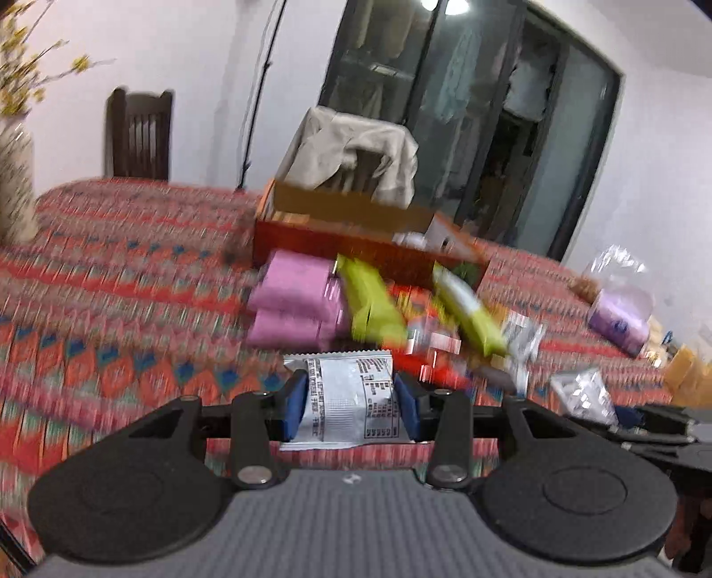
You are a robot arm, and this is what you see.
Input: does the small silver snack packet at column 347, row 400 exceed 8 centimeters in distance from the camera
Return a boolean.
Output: true
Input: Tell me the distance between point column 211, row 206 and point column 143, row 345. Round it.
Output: 39 centimeters
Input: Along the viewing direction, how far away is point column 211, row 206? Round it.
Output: 56 centimeters
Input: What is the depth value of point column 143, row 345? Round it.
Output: 24 centimeters
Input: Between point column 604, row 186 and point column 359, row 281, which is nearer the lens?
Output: point column 359, row 281
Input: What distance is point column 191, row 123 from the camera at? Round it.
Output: 129 centimeters
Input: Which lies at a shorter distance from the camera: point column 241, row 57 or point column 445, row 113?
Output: point column 241, row 57
